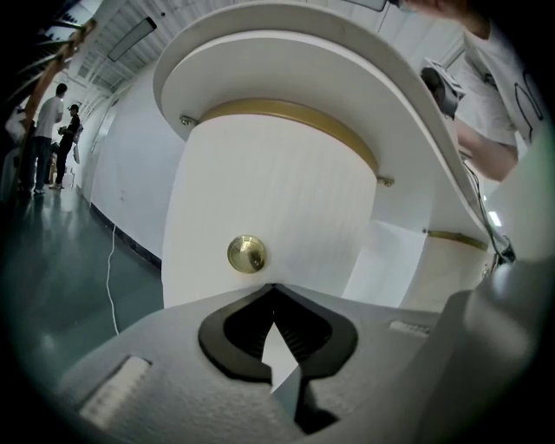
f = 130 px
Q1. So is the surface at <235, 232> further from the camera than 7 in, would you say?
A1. no

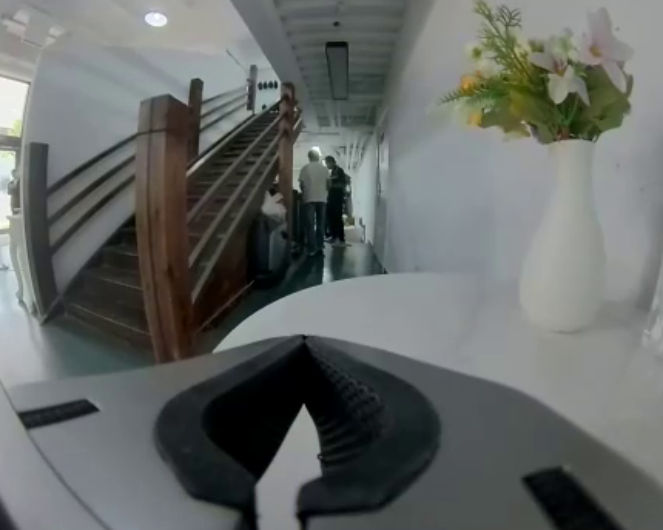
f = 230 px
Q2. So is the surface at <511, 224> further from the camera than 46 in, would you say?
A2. no

